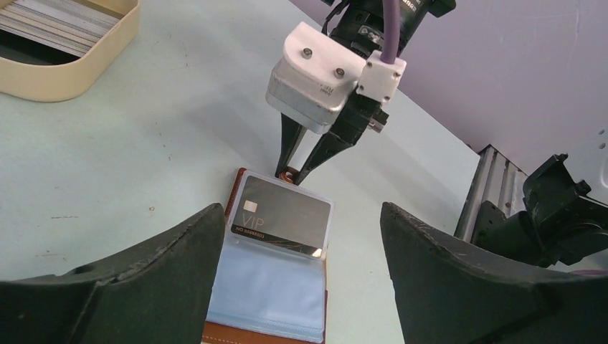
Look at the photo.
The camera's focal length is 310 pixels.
Q1. As pictured, are the gripper fingers to the right or the left of the black credit card marked VIP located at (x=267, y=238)?
A) left
B) right
A1. B

Q2. If the goal is clearance from the grey credit card, is the correct sideways move for the gripper right or left?
A) left
B) right
A2. B

Q3. Is it true that advancing the gripper 3 centimetres would make its fingertips overshoot the grey credit card?
A) No
B) Yes
A3. A

